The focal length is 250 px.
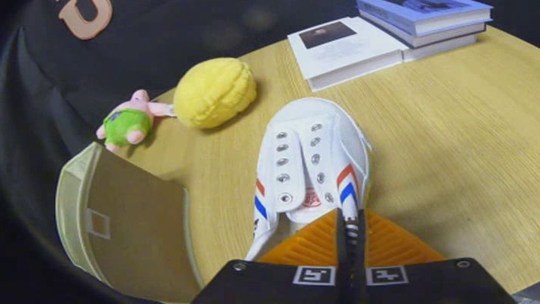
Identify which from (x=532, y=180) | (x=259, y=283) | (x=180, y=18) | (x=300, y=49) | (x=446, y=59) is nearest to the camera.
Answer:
(x=259, y=283)

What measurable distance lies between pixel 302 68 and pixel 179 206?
1.092 feet

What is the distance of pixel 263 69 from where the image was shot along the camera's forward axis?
530mm

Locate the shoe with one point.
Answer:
(309, 170)

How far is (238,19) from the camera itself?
66.4cm

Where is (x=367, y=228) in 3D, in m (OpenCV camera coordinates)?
(0.046, 0.046, 0.114)

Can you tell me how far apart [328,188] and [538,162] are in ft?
0.803

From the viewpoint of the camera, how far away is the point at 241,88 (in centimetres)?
40.0

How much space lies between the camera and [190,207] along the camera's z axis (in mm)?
370

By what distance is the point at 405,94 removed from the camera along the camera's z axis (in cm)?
30.6

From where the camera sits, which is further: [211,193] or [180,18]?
[180,18]

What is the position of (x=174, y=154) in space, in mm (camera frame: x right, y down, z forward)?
(-194, 10, 479)

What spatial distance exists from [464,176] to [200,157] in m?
0.395

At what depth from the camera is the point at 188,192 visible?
1.286ft

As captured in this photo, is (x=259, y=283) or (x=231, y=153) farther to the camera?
(x=231, y=153)

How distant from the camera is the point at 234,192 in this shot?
34.4 cm

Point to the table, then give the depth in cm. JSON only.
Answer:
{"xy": [506, 147], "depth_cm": 18.5}

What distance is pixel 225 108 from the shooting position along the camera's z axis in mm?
406

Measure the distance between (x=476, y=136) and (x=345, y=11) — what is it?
64.5cm
